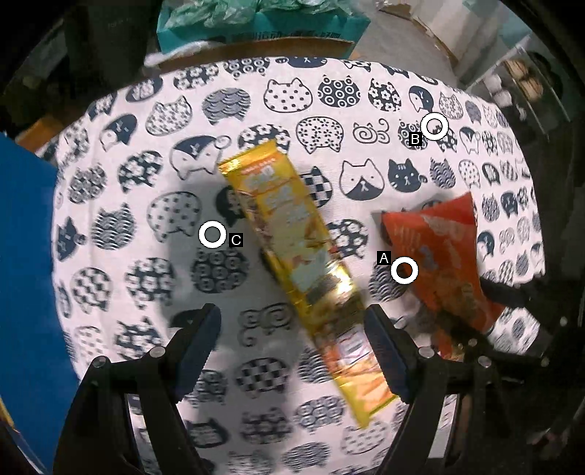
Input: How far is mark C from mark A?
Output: Just about 15.8cm.
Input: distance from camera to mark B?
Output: Somewhere near 18.8cm.
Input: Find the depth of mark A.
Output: I'd say 17.6cm.
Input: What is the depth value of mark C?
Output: Mark C sits about 15.4cm away.
